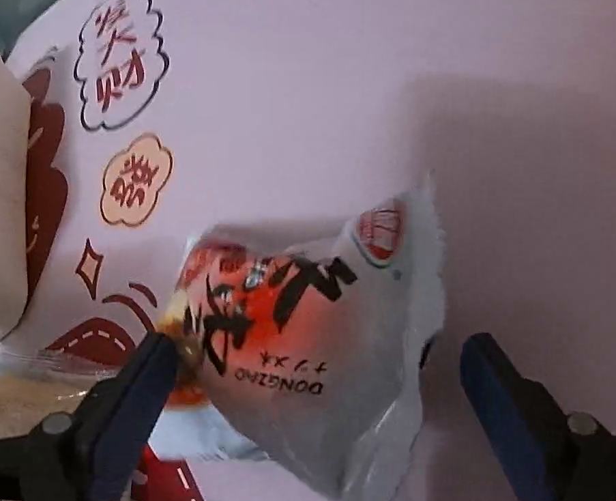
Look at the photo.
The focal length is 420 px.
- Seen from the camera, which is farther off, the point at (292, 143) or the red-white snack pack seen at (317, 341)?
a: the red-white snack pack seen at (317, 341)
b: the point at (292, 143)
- b: the point at (292, 143)
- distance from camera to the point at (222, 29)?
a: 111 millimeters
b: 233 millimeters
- b: 233 millimeters
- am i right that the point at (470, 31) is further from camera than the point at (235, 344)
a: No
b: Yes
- b: Yes
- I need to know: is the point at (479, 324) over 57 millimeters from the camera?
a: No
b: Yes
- b: Yes
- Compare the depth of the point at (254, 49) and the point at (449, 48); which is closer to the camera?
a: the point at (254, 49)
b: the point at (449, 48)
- b: the point at (449, 48)
